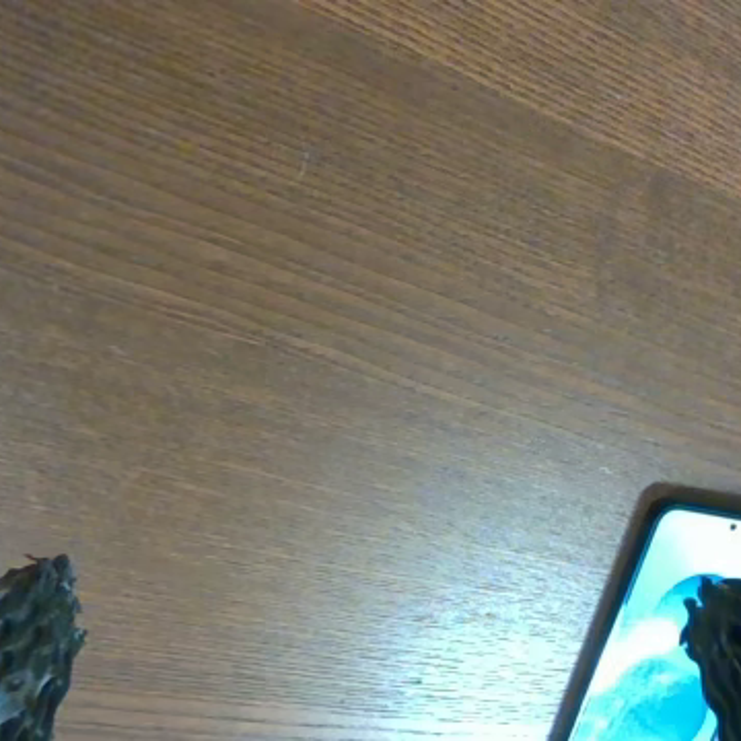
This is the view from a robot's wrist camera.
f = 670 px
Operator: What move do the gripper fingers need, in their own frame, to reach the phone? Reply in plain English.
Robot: The gripper-frame move from the fingertips to the phone is 11.0 centimetres right, 19.3 centimetres down and 13.4 centimetres forward.
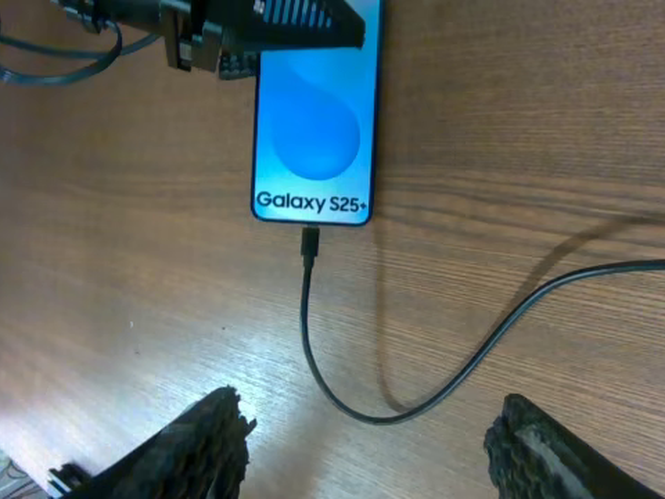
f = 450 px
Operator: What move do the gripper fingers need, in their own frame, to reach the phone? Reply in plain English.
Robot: The gripper-frame move from the fingertips to the phone is 3.7 centimetres left, 4.7 centimetres up and 23.1 centimetres forward.
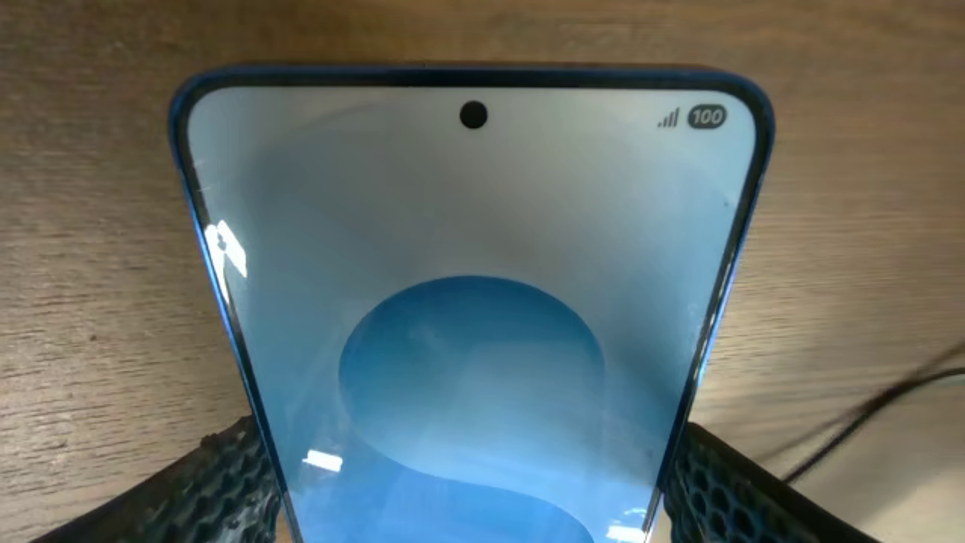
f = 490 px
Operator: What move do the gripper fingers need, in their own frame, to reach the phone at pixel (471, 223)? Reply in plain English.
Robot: The gripper-frame move from the fingertips to the phone is 0.1 centimetres left, 4.9 centimetres up and 1.0 centimetres back.
